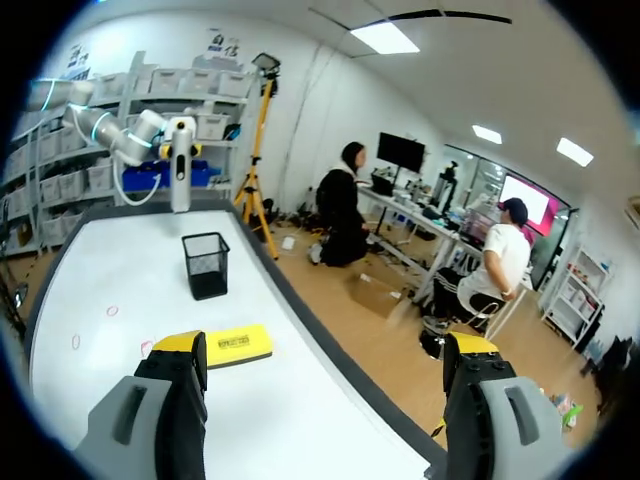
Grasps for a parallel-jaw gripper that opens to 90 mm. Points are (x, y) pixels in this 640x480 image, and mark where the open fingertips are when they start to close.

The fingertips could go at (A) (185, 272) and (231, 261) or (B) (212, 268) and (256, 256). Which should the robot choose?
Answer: A

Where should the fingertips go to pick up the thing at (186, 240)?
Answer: [[183, 273], [228, 267]]

